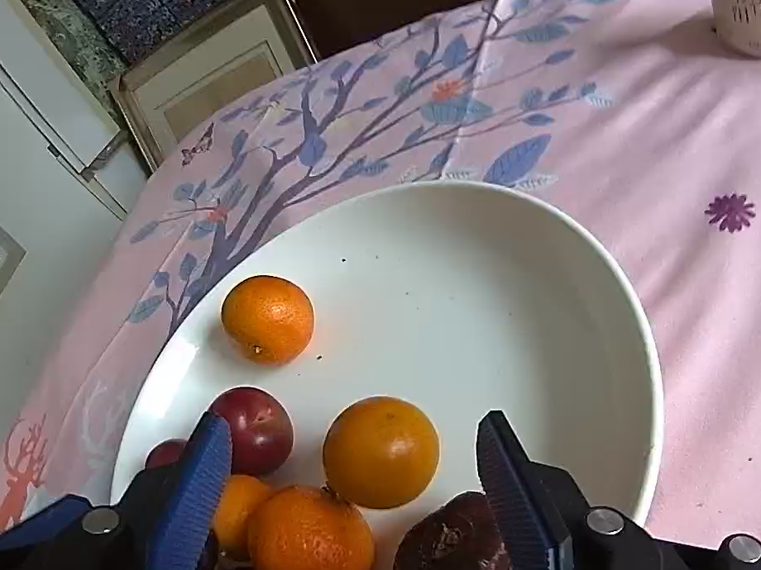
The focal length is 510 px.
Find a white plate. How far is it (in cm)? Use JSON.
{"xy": [485, 259], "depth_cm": 23.0}
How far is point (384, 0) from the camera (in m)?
1.00
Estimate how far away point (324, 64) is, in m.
0.57
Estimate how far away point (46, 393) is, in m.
0.40
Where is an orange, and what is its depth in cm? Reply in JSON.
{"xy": [382, 453], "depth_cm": 14.6}
